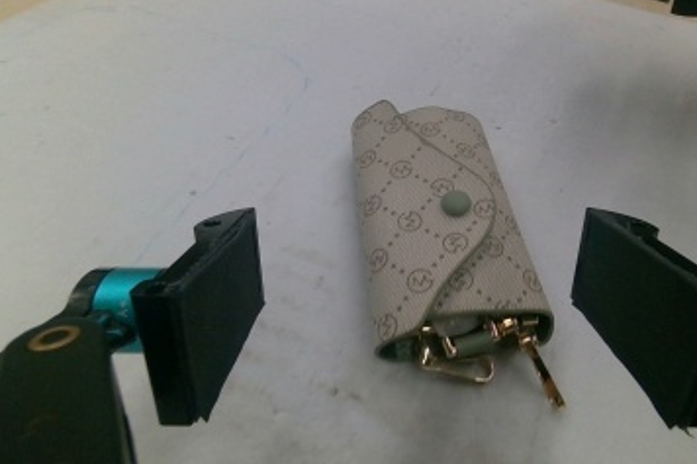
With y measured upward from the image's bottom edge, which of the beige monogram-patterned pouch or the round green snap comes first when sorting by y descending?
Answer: The round green snap.
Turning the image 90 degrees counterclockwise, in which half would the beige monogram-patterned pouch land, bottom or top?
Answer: Top.
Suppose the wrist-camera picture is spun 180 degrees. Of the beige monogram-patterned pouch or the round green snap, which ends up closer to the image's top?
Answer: The beige monogram-patterned pouch.
